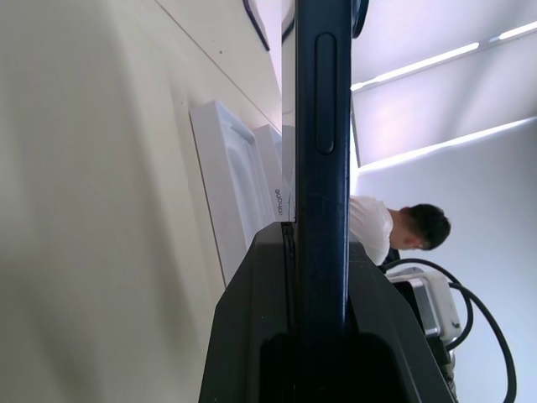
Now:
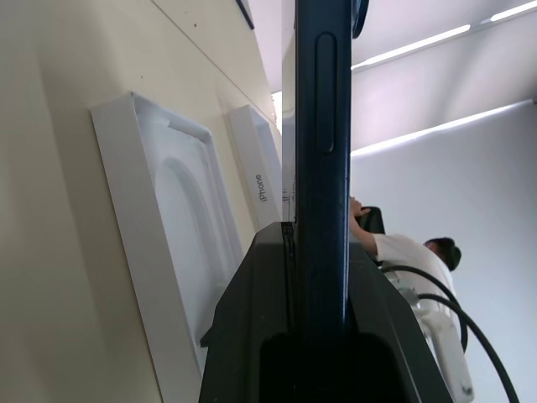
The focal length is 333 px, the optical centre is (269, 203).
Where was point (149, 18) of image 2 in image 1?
[186, 51]
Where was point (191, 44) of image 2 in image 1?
[219, 70]
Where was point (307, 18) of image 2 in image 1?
on the gripper
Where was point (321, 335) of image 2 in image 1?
on the gripper
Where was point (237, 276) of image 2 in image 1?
on the gripper
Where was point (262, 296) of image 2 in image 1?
on the gripper
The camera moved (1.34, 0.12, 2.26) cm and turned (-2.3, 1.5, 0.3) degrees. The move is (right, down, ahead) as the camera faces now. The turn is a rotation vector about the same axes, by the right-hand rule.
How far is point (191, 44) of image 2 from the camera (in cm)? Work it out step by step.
In image 1: (219, 70)
Lens distortion: small
Corrected for the turn = (219, 70) rotated by (2.3, -1.5, -0.3) degrees = (208, 54)
Shift in x = 208 − 191 = 17 px
Pixels from centre = 208 − 269 = -61 px
Depth = (focal length × move right − pixels from centre × move ahead) / shift = (333 × 1.34 − (-61) × 2.26) / 17 = (446.22 − (-137.86)) / 17 = 584.08 / 17 = 34.4 cm
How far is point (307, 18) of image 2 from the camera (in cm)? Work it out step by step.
In image 1: it moves with the camera, so can't triangulate
Depth by eye ≈ 5.9 cm
